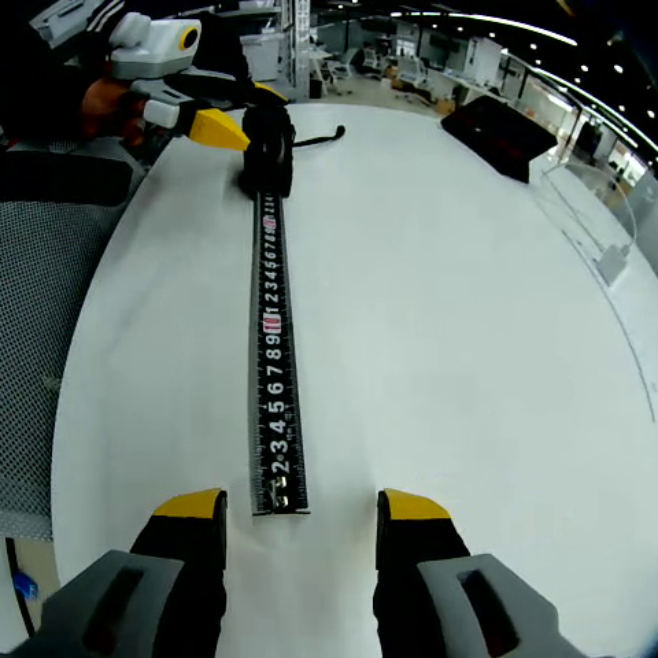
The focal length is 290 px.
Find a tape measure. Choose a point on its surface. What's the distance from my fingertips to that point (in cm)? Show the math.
Where the fingertips would meet: at (310, 481), depth ≈ 12.5 cm
Tape measure: at (278, 490), depth ≈ 12.5 cm
Forward = object depth − fingertip depth = 12.5 − 12.5 = 0.0 cm
Right of the fingertips ≈ -1.5 cm
Down from the fingertips ≈ 0.4 cm
Total distance = √(forward² + right² + down²) = √(0.0² + (-1.5)² + 0.4²) = 1.6 cm
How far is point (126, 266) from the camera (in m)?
0.204
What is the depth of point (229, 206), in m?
0.234
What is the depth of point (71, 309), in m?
0.201
